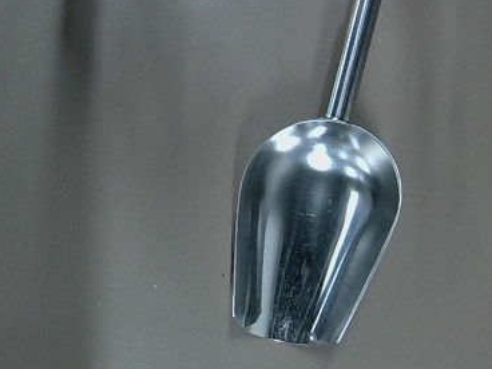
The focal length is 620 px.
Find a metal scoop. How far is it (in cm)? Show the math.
Pixel: (317, 235)
Opposite edges: (275, 133), (400, 189)
Size in the image = √((400 - 275)² + (189 - 133)²) = 137 px
True size ≈ 8.3 cm
Depth = focal length · true size / size in the image = 620 · 8.3 / 137 = 37.6 cm
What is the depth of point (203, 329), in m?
0.408
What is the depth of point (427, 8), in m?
0.423
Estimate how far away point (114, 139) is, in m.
0.415
